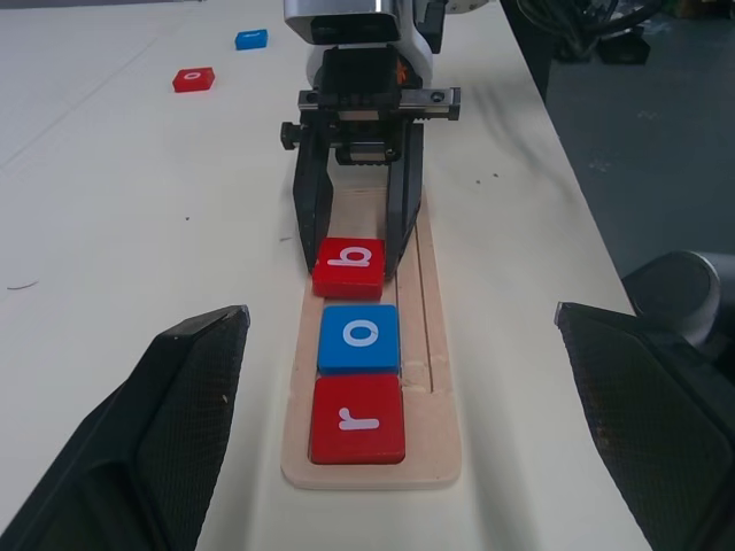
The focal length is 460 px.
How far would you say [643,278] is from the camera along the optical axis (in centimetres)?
37.2

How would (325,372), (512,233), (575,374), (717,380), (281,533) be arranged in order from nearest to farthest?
1. (717,380)
2. (575,374)
3. (281,533)
4. (325,372)
5. (512,233)

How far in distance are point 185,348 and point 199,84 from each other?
383 mm

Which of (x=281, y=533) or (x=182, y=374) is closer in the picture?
(x=182, y=374)

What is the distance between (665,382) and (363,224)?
0.18 meters

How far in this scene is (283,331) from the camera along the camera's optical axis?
0.20 metres

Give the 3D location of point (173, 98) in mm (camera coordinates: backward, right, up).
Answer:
(-389, -168, 158)

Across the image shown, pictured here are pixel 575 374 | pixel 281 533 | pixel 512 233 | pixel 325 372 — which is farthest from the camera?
pixel 512 233

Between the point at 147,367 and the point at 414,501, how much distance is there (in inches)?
4.13

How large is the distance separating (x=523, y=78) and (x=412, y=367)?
301 millimetres

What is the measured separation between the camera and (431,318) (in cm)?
18.9

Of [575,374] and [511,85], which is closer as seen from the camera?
[575,374]

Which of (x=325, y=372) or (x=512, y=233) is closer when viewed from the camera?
(x=325, y=372)

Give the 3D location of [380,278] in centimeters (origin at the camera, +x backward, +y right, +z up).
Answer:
(-19.5, 0.5, 0.1)

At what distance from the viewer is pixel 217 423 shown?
3.31 inches

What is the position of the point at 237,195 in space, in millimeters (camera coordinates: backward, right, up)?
(-274, -79, 51)

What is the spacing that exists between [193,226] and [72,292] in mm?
68

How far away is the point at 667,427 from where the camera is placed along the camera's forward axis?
0.222 ft

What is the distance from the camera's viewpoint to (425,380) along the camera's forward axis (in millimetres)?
166

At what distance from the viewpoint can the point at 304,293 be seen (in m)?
0.21

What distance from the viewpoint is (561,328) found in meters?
0.10

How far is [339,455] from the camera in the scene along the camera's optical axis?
5.70 inches

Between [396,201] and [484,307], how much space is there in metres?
0.06
